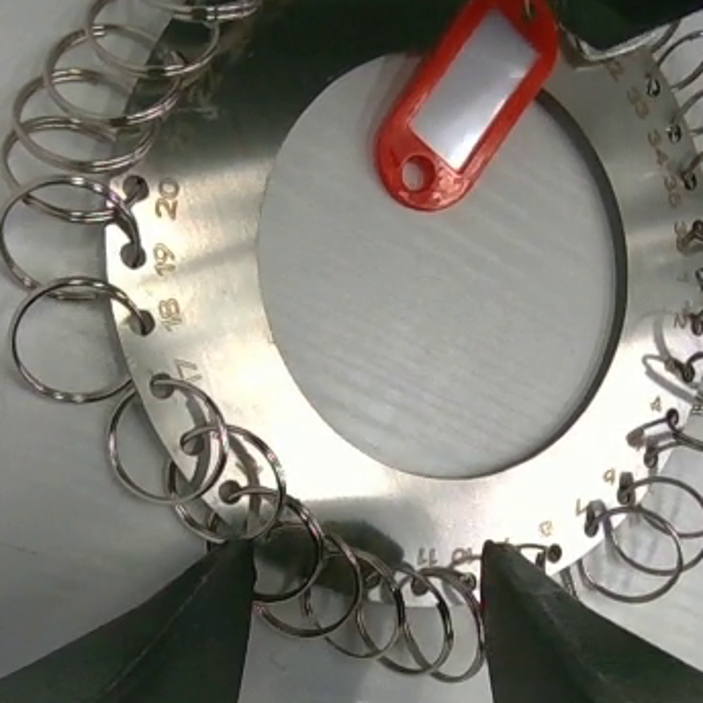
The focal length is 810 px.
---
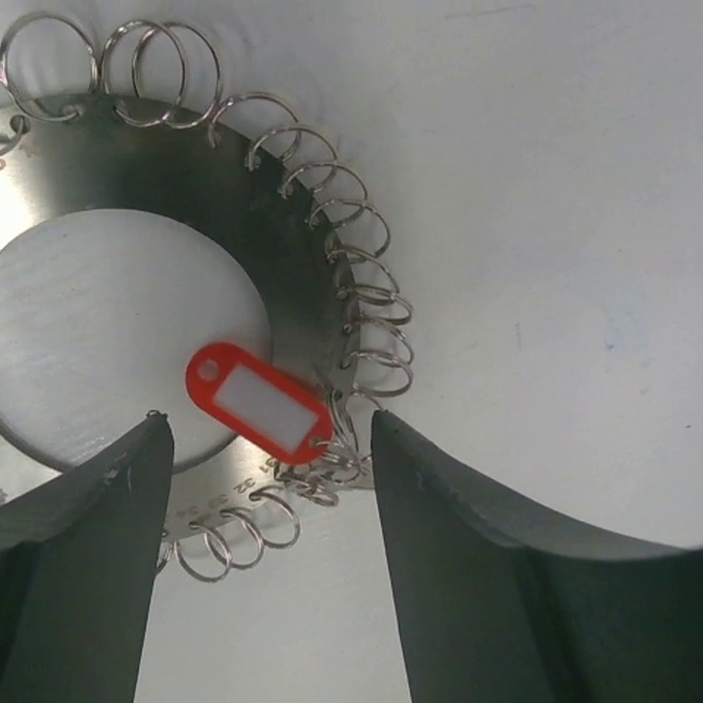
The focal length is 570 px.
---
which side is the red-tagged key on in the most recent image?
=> left
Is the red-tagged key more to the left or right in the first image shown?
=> right
